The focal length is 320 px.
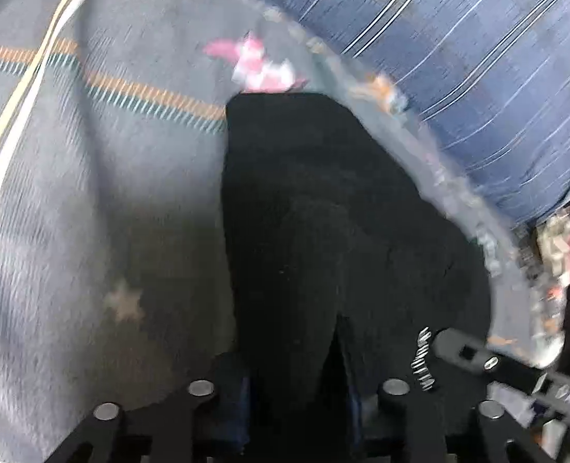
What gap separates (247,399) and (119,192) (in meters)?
0.094

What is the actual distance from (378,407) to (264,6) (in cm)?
34.4

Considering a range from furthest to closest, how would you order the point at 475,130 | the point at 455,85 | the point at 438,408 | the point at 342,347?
the point at 475,130
the point at 455,85
the point at 342,347
the point at 438,408

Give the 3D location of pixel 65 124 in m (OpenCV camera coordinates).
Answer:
(-0.096, -0.047, 0.110)

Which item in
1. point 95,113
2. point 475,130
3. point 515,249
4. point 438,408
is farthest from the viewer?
point 515,249

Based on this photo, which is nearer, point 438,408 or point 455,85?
point 438,408

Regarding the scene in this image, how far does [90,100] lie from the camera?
119 mm

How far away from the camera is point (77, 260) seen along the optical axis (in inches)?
4.03

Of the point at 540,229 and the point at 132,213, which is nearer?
the point at 132,213

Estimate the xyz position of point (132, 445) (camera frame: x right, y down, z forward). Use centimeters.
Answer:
(-3.7, 5.0, 5.7)

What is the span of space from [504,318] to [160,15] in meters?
0.512

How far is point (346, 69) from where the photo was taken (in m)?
0.304

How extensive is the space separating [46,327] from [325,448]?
0.109 metres

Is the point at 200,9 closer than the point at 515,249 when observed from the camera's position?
Yes

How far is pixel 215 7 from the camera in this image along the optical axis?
0.703 feet

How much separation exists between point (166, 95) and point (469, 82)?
36.9 cm

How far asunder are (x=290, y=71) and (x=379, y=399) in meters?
0.233

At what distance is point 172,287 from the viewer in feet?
0.400

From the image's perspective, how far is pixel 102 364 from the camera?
0.099 metres

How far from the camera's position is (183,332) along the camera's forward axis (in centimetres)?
12.0

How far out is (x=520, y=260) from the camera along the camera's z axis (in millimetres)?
510

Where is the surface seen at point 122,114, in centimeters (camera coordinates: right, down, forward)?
(-7.5, -5.4, 12.7)

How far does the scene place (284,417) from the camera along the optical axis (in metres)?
0.089
